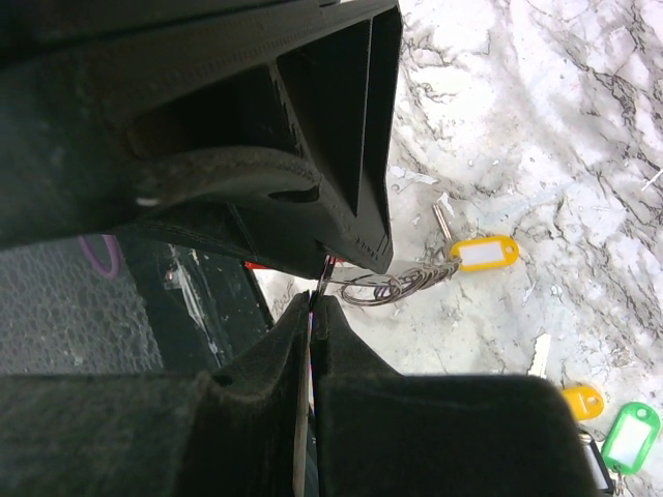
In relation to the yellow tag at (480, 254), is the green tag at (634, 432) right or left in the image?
right
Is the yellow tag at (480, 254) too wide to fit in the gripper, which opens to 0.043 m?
No.
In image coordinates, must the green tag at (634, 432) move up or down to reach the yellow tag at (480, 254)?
up
